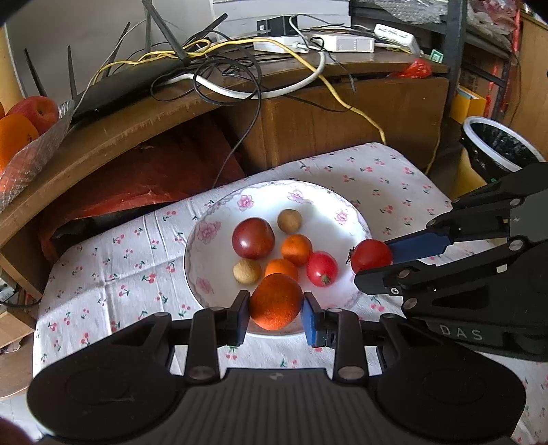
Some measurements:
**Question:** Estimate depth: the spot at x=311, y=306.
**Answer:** 12.3 cm.

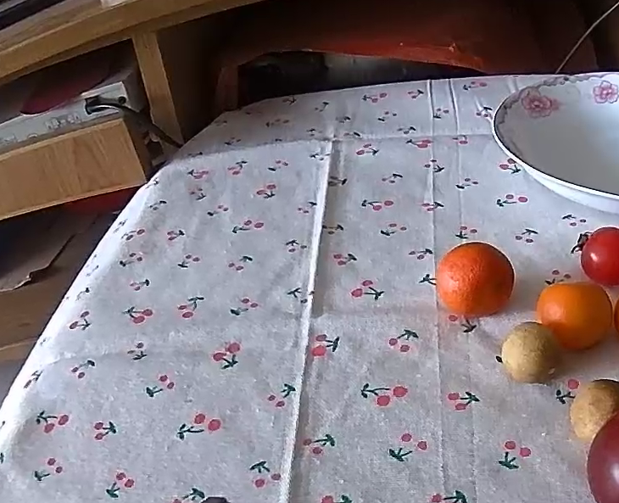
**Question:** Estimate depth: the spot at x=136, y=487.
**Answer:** 23.8 cm.

